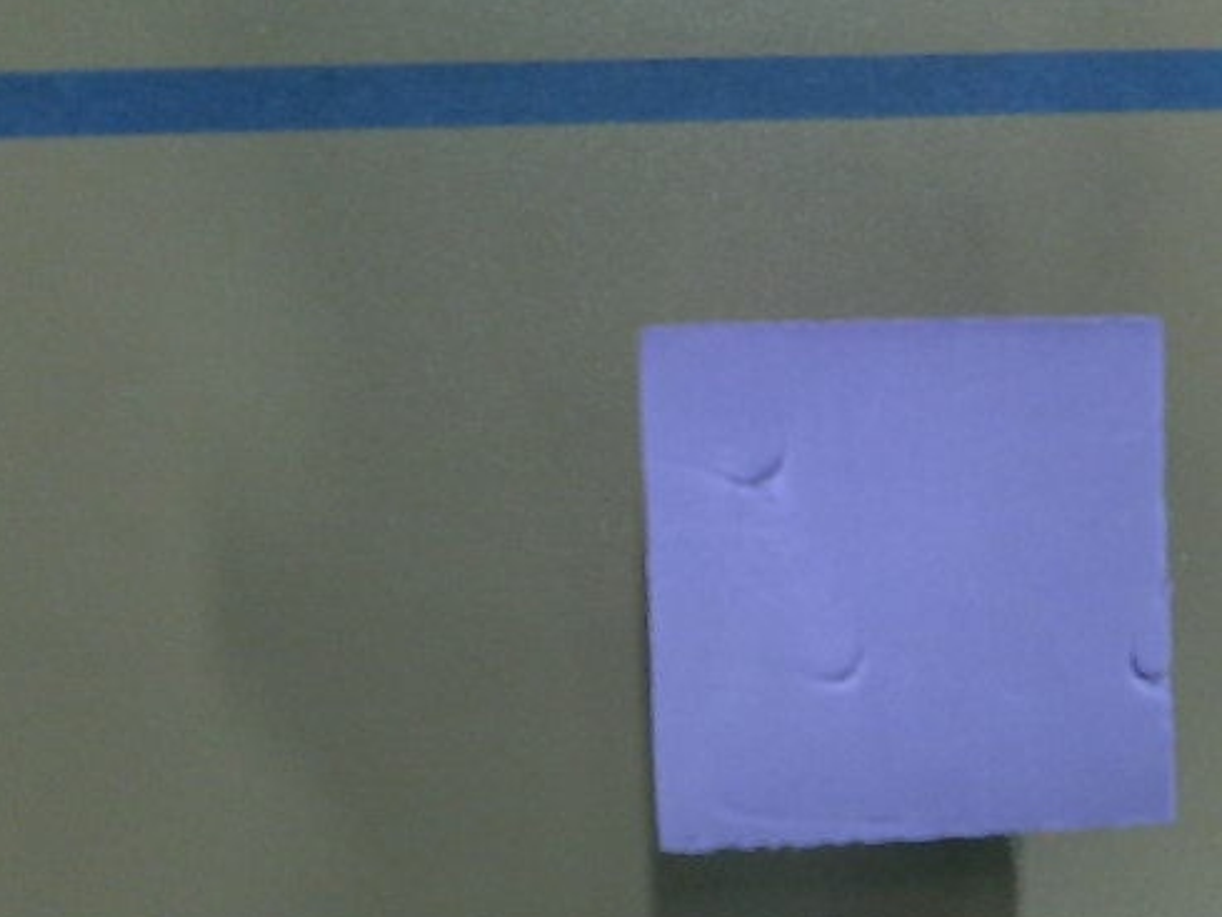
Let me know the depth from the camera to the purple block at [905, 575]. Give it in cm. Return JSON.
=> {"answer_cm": 13.4}
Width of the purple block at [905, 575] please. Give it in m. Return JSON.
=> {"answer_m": 0.061}
